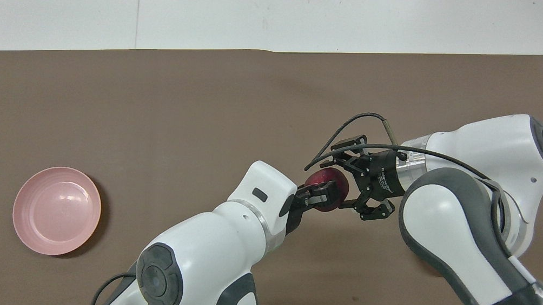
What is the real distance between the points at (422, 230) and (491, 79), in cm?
73.2
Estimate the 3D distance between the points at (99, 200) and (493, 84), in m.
0.993
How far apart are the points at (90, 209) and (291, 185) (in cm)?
61.7
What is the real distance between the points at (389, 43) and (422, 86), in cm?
13.9
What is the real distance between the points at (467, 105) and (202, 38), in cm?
68.7
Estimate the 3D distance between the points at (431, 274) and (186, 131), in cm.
67.3
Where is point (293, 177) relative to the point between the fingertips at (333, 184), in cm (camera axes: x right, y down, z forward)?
-7.4, -2.3, 19.7
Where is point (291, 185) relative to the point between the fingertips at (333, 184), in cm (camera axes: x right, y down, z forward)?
-7.8, 0.7, -23.2
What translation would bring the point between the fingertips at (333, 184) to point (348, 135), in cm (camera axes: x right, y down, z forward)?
5.9, -12.5, 21.0
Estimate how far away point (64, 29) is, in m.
0.940
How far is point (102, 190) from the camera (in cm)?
86.5
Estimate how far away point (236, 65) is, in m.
0.921
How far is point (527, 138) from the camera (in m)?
0.406
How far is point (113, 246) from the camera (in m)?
0.852
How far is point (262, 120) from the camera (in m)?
0.906
